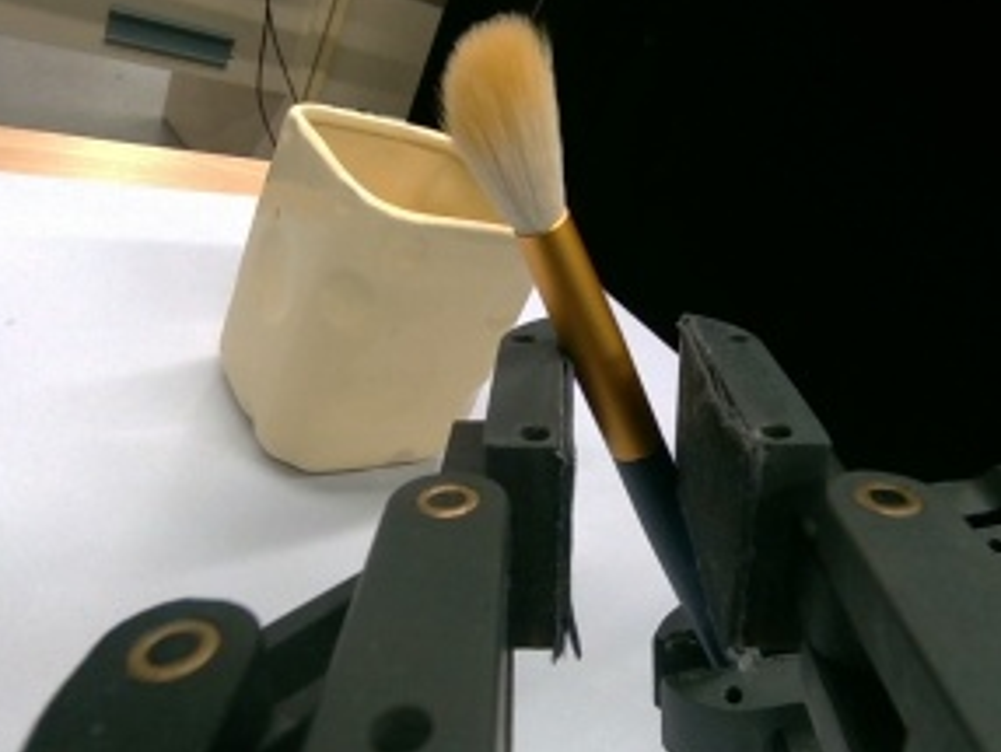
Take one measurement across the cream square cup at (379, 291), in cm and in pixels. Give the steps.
Physical span ≈ 13.5 cm
Endpoints: (322, 472), (430, 131)
Span in the image = √((430 − 322)² + (472 − 131)²) = 358 px
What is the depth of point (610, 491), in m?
0.344
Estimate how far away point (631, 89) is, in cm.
122.2
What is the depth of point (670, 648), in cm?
13.3
